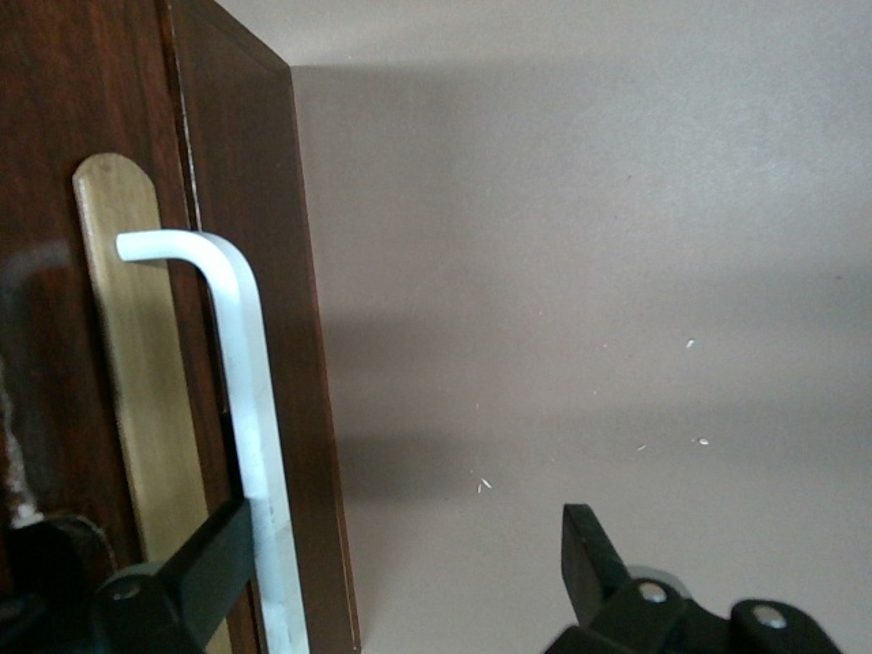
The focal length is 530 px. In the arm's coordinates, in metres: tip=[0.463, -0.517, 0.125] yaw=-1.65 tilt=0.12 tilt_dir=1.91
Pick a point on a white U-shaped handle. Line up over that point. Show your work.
White U-shaped handle: pixel (222, 265)
Where the gripper would land: (448, 411)
Gap right in the picture ≈ -0.042 m
Gap up in the picture ≈ 0.084 m
Picture right, in the arm's axes = (cos(yaw), sin(yaw)) = (cos(-1.65), sin(-1.65)) = (-0.079, -0.997)
Picture up, in the arm's axes = (-sin(yaw), cos(yaw)) = (0.997, -0.079)
Move = gap right × picture right + gap up × picture up = -0.042 × (-0.079, -0.997) + 0.084 × (0.997, -0.079) = (0.087, 0.035) m
Goal = tip + move = (0.463, -0.517) + (0.087, 0.035) = (0.550, -0.482) m
Distance to move = √(0.087² + 0.035²) = 0.094 m
Lined up before the move (within 0.02 m)? 0.094 ≥ 0.02, so no
